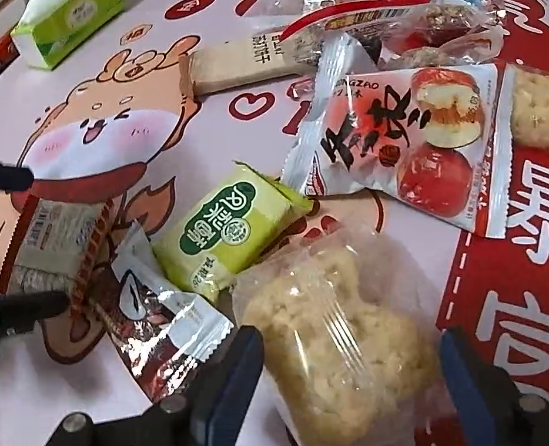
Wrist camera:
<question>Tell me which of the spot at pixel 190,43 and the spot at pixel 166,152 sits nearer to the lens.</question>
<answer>the spot at pixel 166,152</answer>
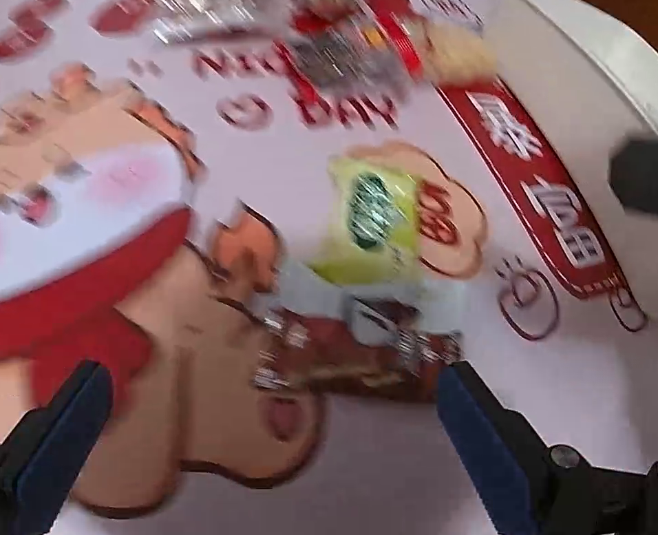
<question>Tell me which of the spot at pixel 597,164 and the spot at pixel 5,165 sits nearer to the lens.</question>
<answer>the spot at pixel 5,165</answer>
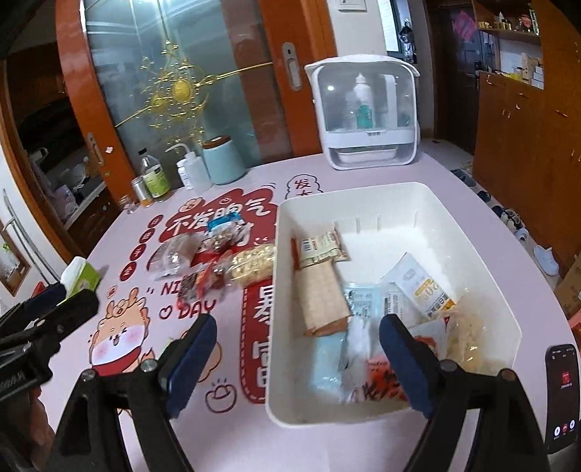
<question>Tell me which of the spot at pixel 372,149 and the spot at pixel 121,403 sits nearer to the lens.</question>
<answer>the spot at pixel 121,403</answer>
